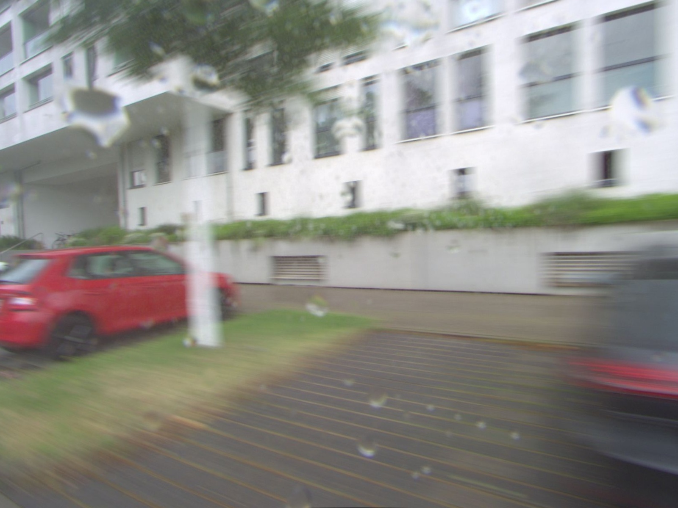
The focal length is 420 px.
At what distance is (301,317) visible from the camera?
700cm

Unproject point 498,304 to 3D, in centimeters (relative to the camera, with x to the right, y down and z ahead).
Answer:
(313, 94, 799)

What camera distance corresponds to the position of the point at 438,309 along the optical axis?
7.60 meters

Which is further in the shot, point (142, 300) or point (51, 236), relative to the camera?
point (51, 236)

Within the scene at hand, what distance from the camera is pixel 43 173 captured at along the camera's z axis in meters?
27.3

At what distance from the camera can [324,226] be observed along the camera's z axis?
11.5 m

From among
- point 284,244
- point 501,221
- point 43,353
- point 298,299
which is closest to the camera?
point 43,353

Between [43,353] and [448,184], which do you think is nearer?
[43,353]

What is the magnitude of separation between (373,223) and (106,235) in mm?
12632

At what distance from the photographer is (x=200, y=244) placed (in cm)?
528

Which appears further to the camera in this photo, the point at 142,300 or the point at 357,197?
the point at 357,197

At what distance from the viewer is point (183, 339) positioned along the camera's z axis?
18.8 feet

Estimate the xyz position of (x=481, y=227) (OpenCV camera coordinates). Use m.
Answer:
(3.18, -0.56, 9.14)

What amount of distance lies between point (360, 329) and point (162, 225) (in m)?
12.9

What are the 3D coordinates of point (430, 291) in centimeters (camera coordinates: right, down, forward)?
(219, 88, 988)

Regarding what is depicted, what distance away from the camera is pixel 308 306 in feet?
28.5

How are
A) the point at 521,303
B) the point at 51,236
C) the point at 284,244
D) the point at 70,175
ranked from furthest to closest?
the point at 51,236
the point at 70,175
the point at 284,244
the point at 521,303

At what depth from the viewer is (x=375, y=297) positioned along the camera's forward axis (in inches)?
372

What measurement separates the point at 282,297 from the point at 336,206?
222 inches

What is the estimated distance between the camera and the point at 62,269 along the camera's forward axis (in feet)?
18.9

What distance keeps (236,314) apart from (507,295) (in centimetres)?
570

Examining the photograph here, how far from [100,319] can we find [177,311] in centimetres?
125

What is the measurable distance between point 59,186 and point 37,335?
29.6 m
